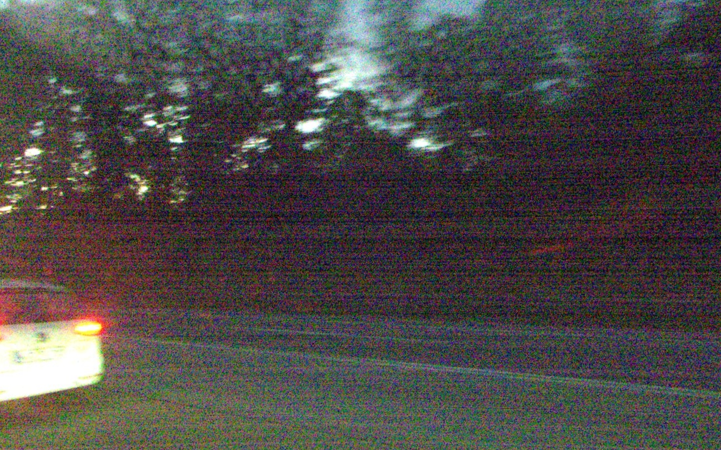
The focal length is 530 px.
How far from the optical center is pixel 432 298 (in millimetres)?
20454

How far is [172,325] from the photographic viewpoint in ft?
52.4

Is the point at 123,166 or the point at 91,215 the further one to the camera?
the point at 91,215

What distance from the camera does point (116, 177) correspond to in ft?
161

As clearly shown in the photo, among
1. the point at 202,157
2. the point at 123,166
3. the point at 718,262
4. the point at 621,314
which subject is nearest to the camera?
the point at 621,314

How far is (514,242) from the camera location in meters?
24.6

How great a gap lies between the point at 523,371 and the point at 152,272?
31.1m

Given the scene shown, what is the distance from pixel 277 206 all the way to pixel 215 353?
34.5 meters

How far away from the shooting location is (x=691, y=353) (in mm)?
10619

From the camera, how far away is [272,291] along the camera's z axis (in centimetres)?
2453

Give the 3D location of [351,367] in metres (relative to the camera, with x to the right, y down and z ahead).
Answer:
(-0.16, 2.28, 8.65)

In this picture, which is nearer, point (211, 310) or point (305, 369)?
point (305, 369)

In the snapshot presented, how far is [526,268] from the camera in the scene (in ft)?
75.6

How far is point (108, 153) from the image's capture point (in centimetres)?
4442

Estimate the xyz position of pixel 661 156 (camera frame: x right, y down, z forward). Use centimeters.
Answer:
(1411, -307, 2550)

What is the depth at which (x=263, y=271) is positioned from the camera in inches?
1193

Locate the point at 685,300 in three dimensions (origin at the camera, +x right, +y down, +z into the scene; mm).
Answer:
(9834, 2217, 16095)

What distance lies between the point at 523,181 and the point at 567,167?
312 centimetres

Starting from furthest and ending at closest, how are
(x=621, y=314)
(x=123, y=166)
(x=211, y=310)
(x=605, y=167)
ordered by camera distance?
(x=123, y=166) > (x=605, y=167) > (x=211, y=310) > (x=621, y=314)

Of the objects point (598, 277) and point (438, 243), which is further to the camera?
point (438, 243)

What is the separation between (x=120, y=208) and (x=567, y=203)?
37.9 metres

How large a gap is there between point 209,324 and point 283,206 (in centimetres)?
2699

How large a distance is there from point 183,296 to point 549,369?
2367 cm
